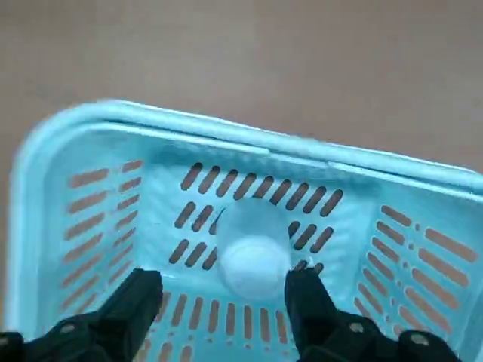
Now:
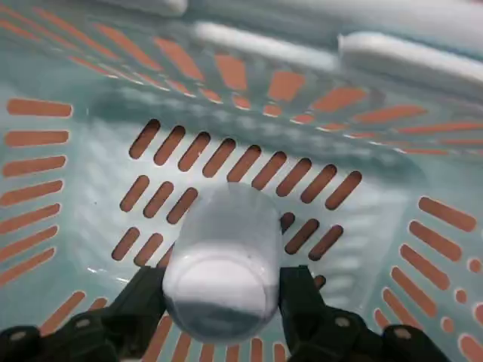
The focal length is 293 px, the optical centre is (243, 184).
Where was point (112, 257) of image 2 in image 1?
[169, 262]
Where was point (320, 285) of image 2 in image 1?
[319, 270]
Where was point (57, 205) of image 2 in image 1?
[134, 228]
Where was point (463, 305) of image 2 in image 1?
[406, 270]
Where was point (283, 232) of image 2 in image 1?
[291, 236]
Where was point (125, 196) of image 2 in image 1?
[178, 217]
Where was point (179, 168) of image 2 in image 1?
[217, 195]
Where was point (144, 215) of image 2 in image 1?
[192, 230]
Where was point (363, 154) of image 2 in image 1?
[343, 177]
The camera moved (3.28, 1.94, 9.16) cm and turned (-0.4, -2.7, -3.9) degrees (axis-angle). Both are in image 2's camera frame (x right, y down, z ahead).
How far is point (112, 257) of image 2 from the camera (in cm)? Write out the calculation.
Same point in image 1: (169, 262)
Lens distortion: small
Corrected for the turn = (169, 262) rotated by (0.4, 2.7, 3.9) degrees = (179, 254)
Shift in x = 179 - 112 = 67 px
Pixels from centre = 179 - 243 = -64 px
Depth = (focal length * move right - pixels from centre * move ahead) / shift = (293 * 3.28 - (-64) * 9.16) / 67 = (961.04 - (-586.24)) / 67 = 1547.28 / 67 = 23.1 cm
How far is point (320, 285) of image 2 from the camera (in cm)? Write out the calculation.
Same point in image 1: (319, 270)
Lens distortion: small
Corrected for the turn = (319, 270) rotated by (0.4, 2.7, 3.9) degrees = (328, 274)
Shift in y = 274 - 285 = -11 px
Pixels from centre = 274 - 184 = 90 px
Depth = (focal length * move down - pixels from centre * move ahead) / shift = (293 * 1.94 - 90 * 9.16) / (-11) = (568.42 - 824.4) / (-11) = -255.98 / (-11) = 23.3 cm
